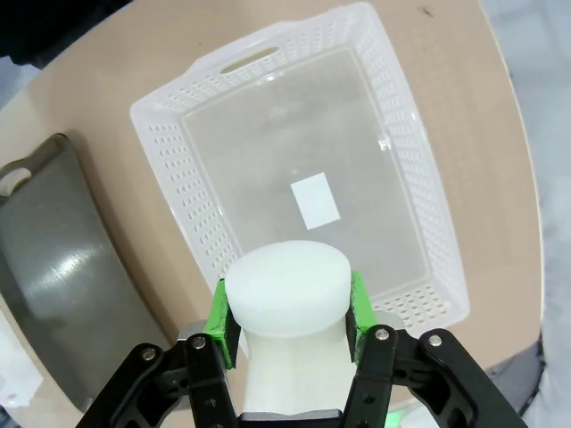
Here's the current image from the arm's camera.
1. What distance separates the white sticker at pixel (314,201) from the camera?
I'd estimate 0.321 meters.
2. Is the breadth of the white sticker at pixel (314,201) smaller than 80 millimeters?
Yes.
